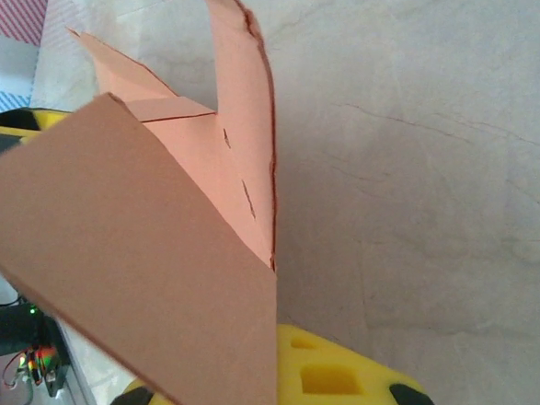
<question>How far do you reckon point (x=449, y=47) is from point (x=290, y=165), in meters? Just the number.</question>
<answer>0.096</answer>
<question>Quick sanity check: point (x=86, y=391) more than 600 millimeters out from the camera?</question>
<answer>No</answer>
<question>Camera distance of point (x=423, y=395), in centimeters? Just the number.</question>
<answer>6.0</answer>
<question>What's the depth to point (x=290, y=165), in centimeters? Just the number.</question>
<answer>21.0</answer>
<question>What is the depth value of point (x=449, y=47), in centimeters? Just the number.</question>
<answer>15.5</answer>
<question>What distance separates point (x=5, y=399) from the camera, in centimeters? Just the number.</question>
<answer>59.4</answer>
